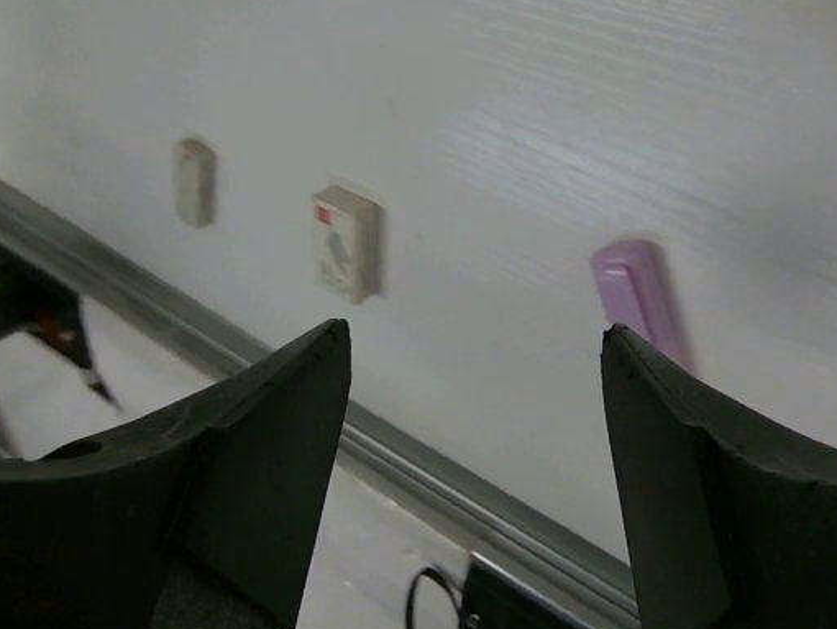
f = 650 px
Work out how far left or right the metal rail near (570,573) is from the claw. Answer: 0.046 metres to the right.
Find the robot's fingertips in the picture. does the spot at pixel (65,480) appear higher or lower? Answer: Lower.
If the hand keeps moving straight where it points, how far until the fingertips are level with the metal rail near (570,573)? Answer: 0.013 metres.
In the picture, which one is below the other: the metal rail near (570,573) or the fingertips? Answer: The metal rail near (570,573).
